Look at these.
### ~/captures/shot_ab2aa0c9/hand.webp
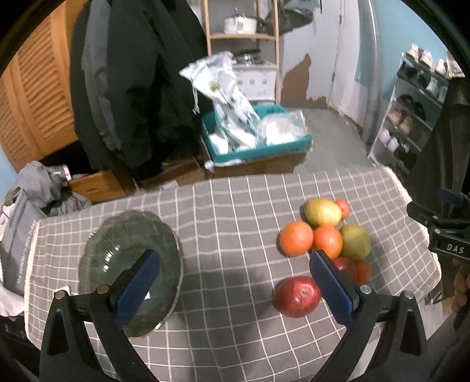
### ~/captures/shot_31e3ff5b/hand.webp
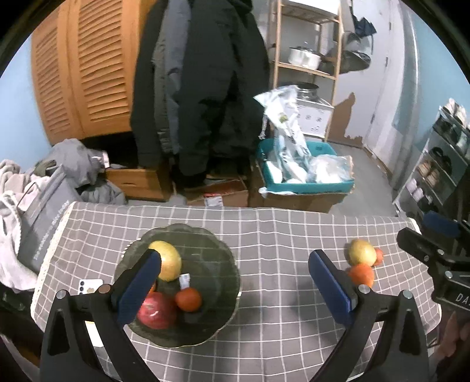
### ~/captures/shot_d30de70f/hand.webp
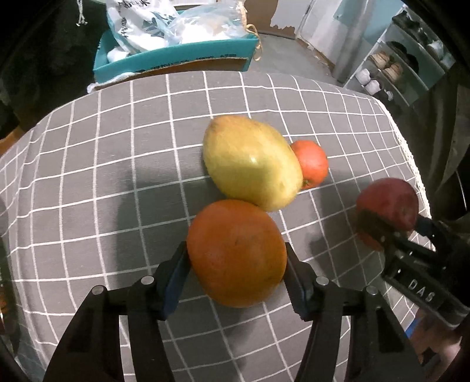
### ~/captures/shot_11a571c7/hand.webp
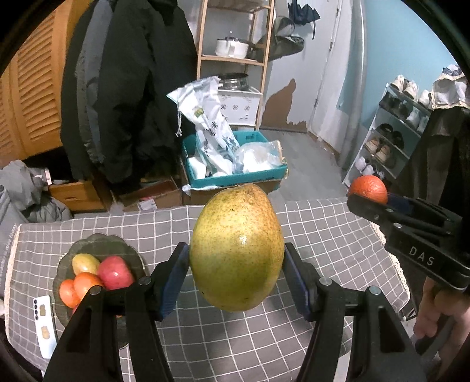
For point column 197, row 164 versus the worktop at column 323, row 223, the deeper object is point column 197, row 164.
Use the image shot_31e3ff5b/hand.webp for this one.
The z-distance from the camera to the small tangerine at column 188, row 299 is 25.9 centimeters.
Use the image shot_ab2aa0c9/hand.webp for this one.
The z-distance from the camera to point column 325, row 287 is 8.1 centimeters.
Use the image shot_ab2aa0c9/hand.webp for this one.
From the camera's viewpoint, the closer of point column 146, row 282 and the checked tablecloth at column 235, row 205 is point column 146, row 282.
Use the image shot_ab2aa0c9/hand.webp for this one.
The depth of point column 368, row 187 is 39.3 centimeters.
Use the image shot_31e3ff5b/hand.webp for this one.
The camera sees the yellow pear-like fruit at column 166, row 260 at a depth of 28.9 centimeters.
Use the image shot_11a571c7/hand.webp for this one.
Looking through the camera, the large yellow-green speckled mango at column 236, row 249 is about 8.5 centimeters away.
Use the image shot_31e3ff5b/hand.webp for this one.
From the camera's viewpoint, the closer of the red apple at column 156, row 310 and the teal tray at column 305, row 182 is the red apple.
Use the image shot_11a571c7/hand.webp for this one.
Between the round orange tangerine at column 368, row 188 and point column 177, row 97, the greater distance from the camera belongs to point column 177, row 97.
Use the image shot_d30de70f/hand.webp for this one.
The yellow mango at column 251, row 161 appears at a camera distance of 9.6 centimeters.
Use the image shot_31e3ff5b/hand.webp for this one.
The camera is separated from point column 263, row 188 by 58.5 centimeters.
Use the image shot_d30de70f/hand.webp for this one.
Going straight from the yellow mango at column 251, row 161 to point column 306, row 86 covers 18.8 centimeters.
